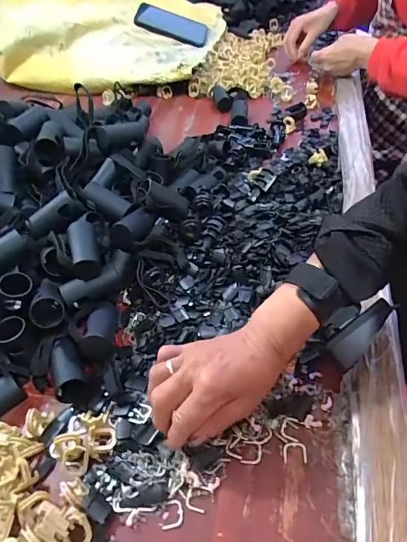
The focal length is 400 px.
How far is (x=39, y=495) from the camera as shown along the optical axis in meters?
0.325

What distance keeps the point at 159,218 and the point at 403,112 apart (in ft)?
1.821

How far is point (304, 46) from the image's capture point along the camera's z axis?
838mm

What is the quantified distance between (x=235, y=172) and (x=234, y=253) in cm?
21.1

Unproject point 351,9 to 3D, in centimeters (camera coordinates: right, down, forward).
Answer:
(32.0, -56.5, 84.1)

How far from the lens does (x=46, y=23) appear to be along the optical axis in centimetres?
91.3

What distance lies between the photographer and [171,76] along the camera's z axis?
0.822m

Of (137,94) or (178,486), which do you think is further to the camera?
(137,94)

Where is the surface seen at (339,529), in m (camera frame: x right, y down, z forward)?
(0.100, 0.190, 0.294)

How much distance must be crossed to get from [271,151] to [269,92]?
0.739 feet

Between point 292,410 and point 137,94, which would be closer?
point 292,410

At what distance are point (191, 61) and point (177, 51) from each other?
0.203ft

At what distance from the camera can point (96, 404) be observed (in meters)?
0.386

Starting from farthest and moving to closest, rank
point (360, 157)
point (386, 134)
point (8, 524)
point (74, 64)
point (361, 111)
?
point (74, 64), point (386, 134), point (361, 111), point (360, 157), point (8, 524)

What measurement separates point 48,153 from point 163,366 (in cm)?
35.1

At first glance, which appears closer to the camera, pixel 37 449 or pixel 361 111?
pixel 37 449

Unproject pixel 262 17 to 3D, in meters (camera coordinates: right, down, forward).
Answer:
(0.159, -0.685, 1.058)

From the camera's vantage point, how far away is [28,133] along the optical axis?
576mm

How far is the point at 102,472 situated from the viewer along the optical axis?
1.114ft

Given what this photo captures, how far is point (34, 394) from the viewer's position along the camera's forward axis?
40.8cm

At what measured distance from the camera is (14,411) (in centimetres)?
39.2

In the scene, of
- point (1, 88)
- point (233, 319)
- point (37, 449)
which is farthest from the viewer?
point (1, 88)

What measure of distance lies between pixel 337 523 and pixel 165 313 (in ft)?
0.787
